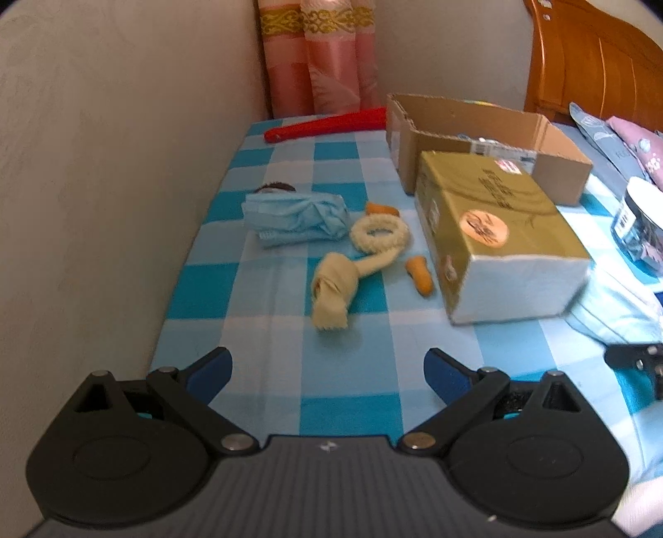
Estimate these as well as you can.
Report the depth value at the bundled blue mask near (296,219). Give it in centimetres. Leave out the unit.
24.0

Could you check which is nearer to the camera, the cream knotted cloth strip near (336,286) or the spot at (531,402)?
spot at (531,402)

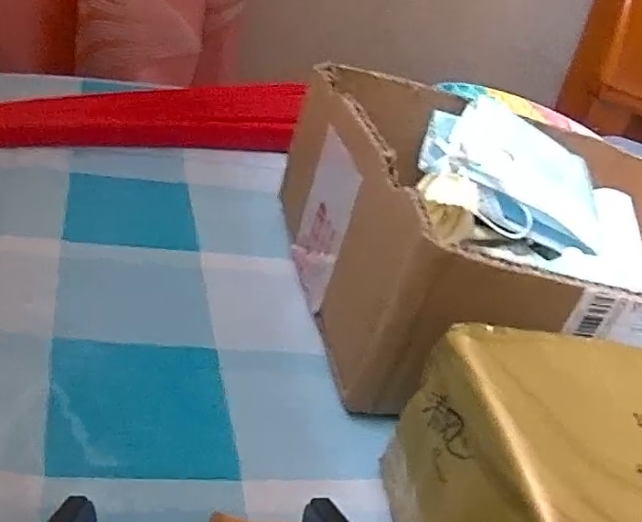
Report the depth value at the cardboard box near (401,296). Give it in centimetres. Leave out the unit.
19.4

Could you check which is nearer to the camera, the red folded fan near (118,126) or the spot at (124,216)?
spot at (124,216)

